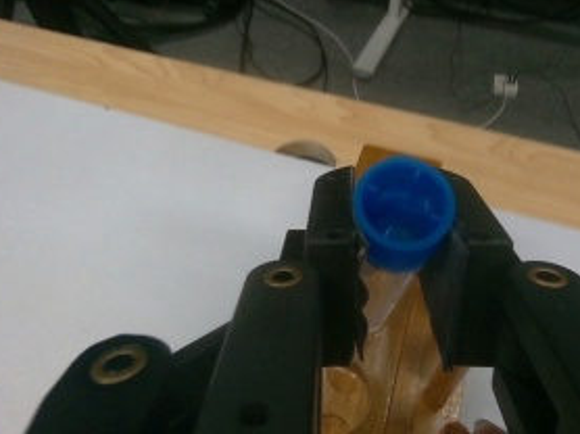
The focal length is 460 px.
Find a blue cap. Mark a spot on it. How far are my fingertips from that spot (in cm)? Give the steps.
Where the fingertips would meet: at (379, 209), depth ~ 11.2 cm
Blue cap: at (403, 195), depth ~ 9.7 cm
Ahead = object depth - fingertip depth = 9.7 - 11.2 = -1.5 cm
Right of the fingertips ~ 0.4 cm
Down from the fingertips ~ -0.4 cm
Distance = sqrt(ahead**2 + right**2 + down**2) = sqrt((-1.5)**2 + 0.4**2 + (-0.4)**2) = 1.6 cm
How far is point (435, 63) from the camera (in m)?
1.495
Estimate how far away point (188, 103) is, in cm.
37.9
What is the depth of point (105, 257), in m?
0.255
